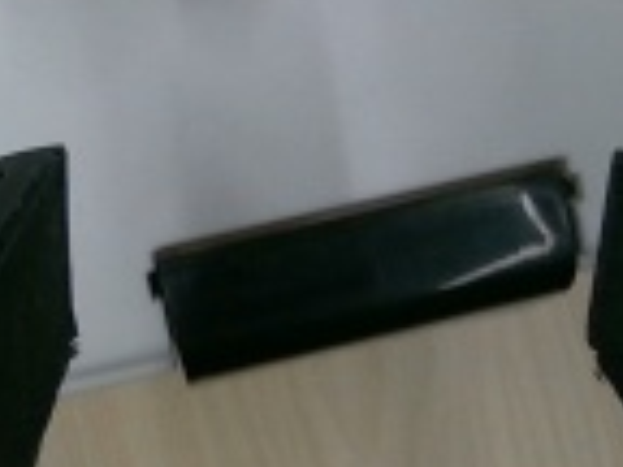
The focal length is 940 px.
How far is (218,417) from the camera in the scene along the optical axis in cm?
30.4

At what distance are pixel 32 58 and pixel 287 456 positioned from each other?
201 millimetres

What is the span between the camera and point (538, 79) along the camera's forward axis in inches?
6.07

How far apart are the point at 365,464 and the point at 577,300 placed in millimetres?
89

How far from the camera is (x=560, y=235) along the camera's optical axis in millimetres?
157

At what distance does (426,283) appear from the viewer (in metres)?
0.154

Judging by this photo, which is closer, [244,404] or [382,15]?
[382,15]

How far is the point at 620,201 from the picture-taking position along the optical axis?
99 mm

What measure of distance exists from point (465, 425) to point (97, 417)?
12.0 cm

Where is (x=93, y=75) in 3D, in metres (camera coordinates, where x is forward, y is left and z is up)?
(0.140, 0.034, 0.024)

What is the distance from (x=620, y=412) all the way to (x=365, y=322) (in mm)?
207

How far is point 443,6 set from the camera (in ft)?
0.490

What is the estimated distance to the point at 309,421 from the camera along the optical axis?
0.310 meters

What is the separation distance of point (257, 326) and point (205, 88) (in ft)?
0.126

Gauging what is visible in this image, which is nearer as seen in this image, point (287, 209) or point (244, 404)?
point (287, 209)

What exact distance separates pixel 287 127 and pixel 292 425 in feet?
0.591

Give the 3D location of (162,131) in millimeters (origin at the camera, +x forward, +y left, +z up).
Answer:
(144, 23, 16)

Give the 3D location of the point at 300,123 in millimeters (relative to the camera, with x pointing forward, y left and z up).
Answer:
(148, 2, 18)

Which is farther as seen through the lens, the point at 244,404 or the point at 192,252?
the point at 244,404

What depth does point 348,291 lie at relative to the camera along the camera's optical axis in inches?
5.98

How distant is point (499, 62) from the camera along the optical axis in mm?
152
